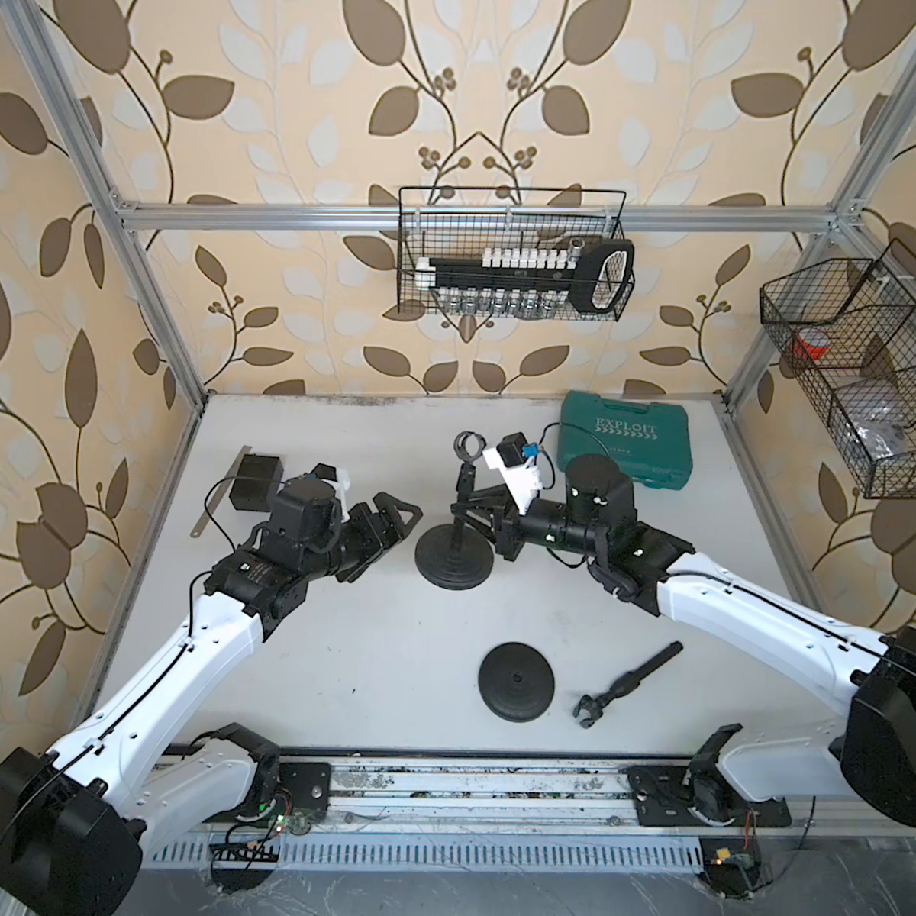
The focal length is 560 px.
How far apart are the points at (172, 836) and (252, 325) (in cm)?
85.8
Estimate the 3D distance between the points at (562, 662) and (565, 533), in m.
0.311
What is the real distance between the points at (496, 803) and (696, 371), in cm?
92.4
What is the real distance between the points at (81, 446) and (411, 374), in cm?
63.1
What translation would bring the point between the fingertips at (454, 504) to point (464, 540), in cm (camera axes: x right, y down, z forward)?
1.6, 5.4, 4.3
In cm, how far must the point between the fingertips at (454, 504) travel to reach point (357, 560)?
14.9
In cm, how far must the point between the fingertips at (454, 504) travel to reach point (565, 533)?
15.4
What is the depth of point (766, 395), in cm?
117.4
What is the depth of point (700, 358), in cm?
118.8
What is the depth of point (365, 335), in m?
1.136
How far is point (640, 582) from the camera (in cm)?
57.6
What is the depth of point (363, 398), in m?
1.227
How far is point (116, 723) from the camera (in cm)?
43.1
